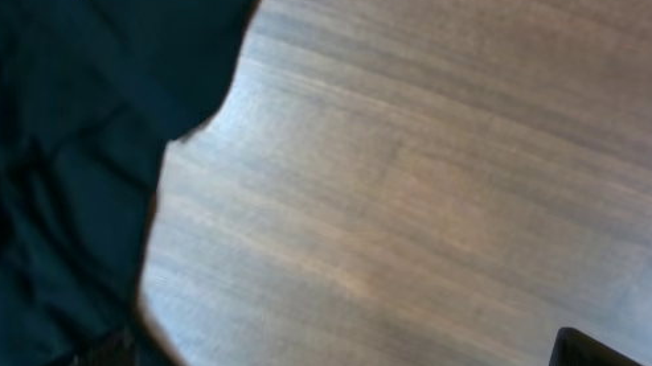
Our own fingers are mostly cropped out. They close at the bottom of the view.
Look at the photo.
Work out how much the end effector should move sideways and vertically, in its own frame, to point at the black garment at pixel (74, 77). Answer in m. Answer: Left 0.159 m and up 0.026 m.
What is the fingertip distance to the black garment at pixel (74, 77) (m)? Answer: 0.245 m.
